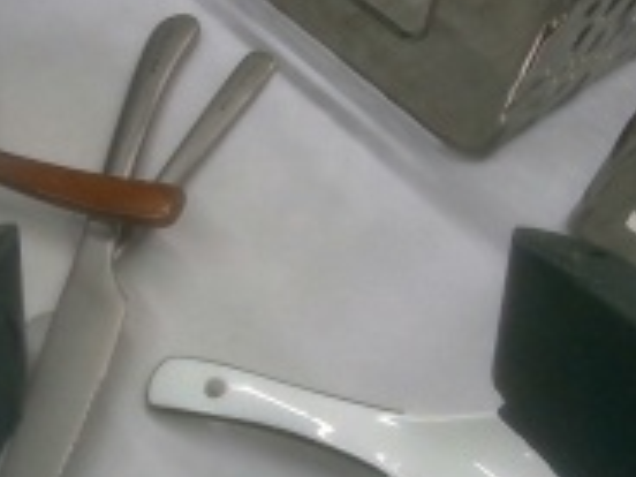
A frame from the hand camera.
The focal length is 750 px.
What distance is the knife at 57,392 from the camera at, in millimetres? 192
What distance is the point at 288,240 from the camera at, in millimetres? 248
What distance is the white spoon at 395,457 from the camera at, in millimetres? 199
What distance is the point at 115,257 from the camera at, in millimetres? 226
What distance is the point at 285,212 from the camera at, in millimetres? 254
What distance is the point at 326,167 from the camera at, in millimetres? 268
